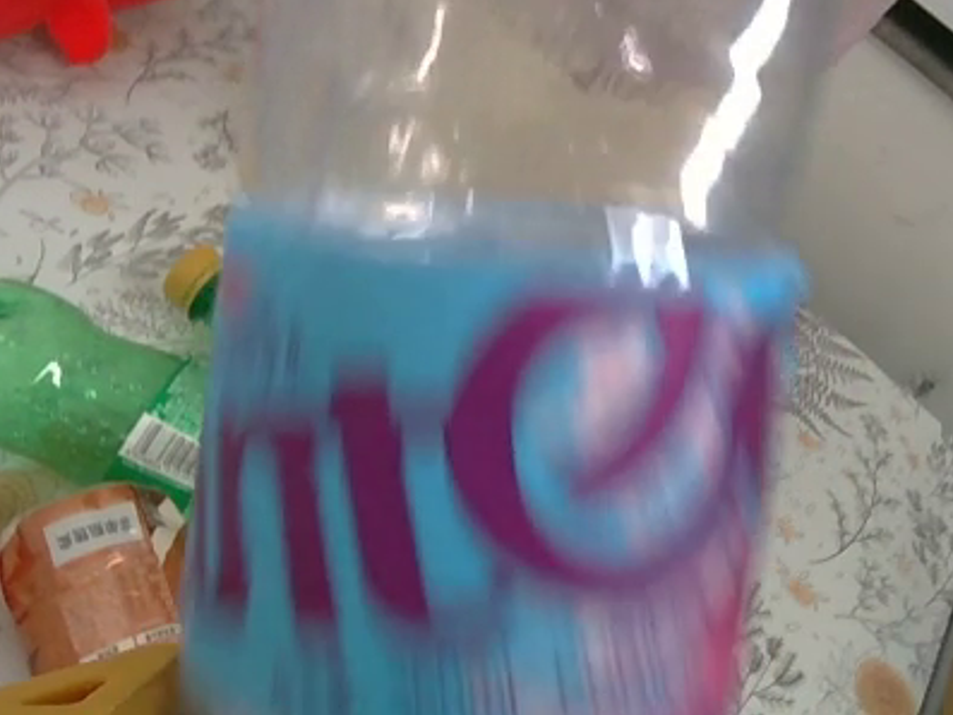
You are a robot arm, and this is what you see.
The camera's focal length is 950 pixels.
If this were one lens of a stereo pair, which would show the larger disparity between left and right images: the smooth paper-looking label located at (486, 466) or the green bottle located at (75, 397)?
the smooth paper-looking label
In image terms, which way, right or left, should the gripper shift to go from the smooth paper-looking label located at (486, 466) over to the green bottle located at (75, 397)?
left
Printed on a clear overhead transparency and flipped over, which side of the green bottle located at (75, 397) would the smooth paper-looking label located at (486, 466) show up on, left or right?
left
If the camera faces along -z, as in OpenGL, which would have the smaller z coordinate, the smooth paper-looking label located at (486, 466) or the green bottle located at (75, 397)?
the green bottle
